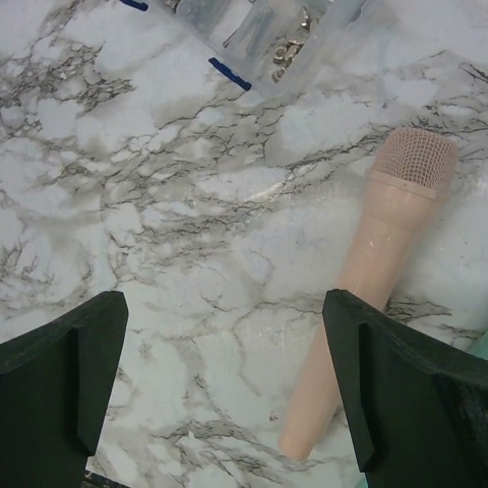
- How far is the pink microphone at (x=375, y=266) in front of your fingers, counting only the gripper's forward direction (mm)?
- Around 62 mm
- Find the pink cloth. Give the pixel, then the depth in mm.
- No pink cloth in this image
